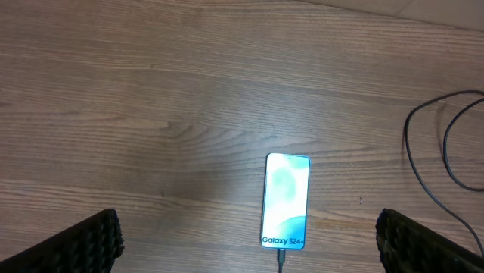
Distance of the phone from the lens (m)? Reply in plain English.
Answer:
Roughly 0.416 m from the viewpoint.
Judging by the image, how wide do you think the phone is (m)? Reply in plain English.
Answer:
I'd estimate 0.076 m.
What's the biggest dimension of the phone (m)? Reply in plain English.
Answer:
It's 0.158 m long.
